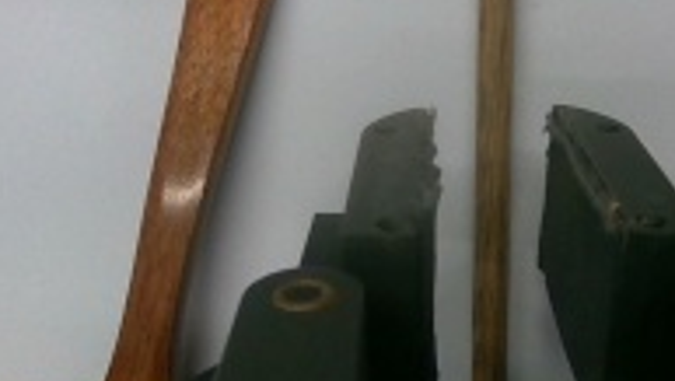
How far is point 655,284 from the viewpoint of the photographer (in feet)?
0.232

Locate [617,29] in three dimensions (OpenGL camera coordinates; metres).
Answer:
(0.044, 0.025, -0.113)

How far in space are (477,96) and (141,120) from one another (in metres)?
0.057

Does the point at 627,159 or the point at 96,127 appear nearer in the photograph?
the point at 627,159

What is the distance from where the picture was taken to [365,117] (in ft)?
0.402

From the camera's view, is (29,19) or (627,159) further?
(29,19)

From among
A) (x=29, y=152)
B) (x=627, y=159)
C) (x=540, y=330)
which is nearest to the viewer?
(x=627, y=159)

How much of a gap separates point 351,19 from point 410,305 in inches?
2.51

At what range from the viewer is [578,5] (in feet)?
0.378

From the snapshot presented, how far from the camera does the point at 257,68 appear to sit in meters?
0.128

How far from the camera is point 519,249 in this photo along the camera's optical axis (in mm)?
117

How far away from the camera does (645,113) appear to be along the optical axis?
0.112 metres

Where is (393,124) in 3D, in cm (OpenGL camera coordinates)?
(0.7, 0.8, -9.3)

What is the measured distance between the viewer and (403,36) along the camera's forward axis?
4.80 inches

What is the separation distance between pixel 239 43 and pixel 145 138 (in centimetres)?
2.4

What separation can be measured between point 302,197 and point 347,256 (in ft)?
0.165

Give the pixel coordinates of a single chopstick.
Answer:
[491, 47]

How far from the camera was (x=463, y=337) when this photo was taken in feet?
0.385
